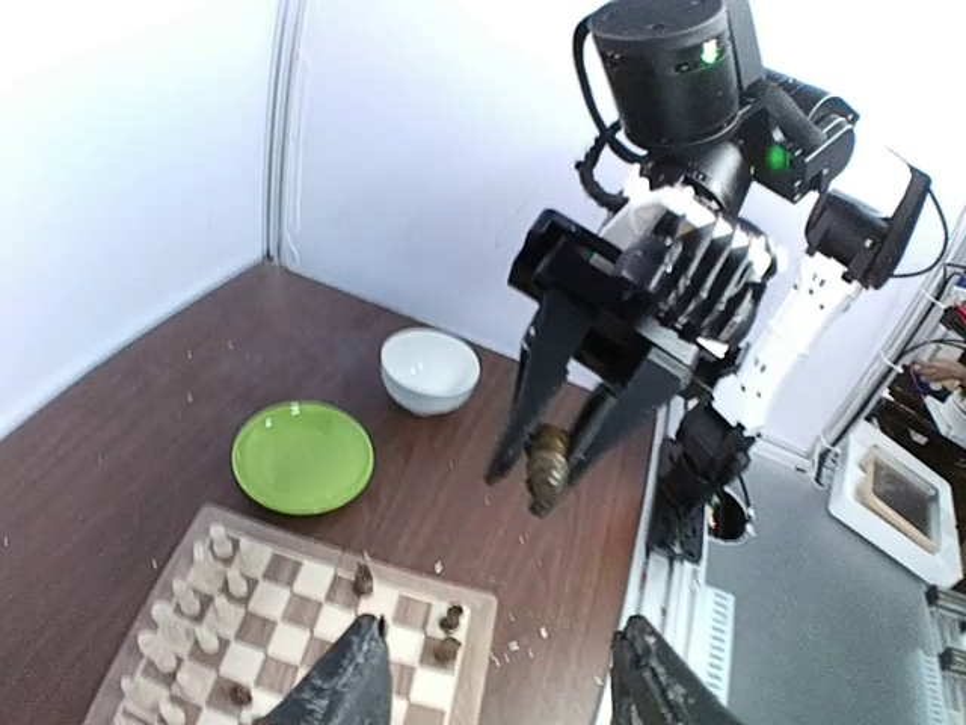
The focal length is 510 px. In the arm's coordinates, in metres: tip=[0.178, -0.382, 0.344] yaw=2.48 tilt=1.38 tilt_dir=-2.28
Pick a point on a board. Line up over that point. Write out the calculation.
Board: at (299, 603)
Spot straight below the gripper: below the image
Error right in the image: about -0.109 m
Error up in the image: about 0.145 m
Image right, in the arm's axes = (cos(yaw), sin(yaw)) = (cos(2.48), sin(2.48)) = (-0.789, 0.614)
Image up, in the arm's axes = (-sin(yaw), cos(yaw)) = (-0.614, -0.789)
Move = error right * image right + error up * image up = -0.109 * (-0.789, 0.614) + 0.145 * (-0.614, -0.789) = (-0.003, -0.181) m
Target = tip + move = (0.178, -0.382) + (-0.003, -0.181) = (0.175, -0.563) m
Distance to move = sqrt((-0.003)^2 + (-0.181)^2) = 0.181 m
Already lined up (within 0.02 m)? 0.181 >= 0.02, so no
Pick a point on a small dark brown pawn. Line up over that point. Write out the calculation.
Small dark brown pawn: at (444, 653)
Spot straight below the gripper: below the image
Error right in the image: about 0.013 m
Error up in the image: about 0.118 m
Image right, in the arm's axes = (cos(yaw), sin(yaw)) = (cos(2.48), sin(2.48)) = (-0.789, 0.614)
Image up, in the arm's axes = (-sin(yaw), cos(yaw)) = (-0.614, -0.789)
Move = error right * image right + error up * image up = 0.013 * (-0.789, 0.614) + 0.118 * (-0.614, -0.789) = (-0.083, -0.085) m
Target = tip + move = (0.178, -0.382) + (-0.083, -0.085) = (0.095, -0.467) m
Distance to move = sqrt((-0.083)^2 + (-0.085)^2) = 0.119 m
Already lined up (within 0.02 m)? 0.119 >= 0.02, so no
